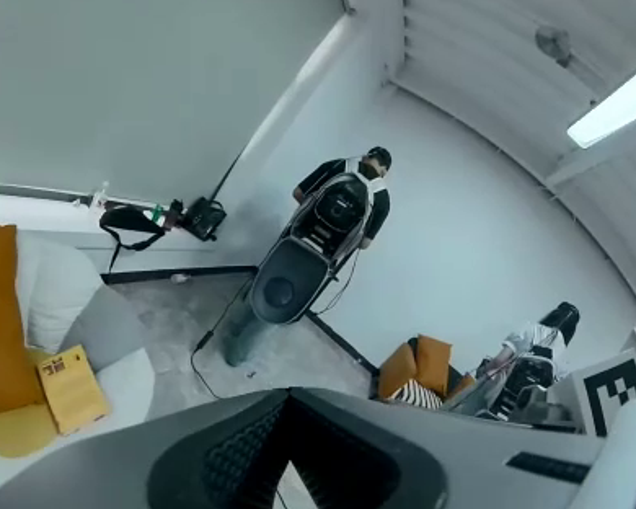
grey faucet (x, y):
not in view
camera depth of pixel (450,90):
243 cm
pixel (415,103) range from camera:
259 cm
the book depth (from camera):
45 cm
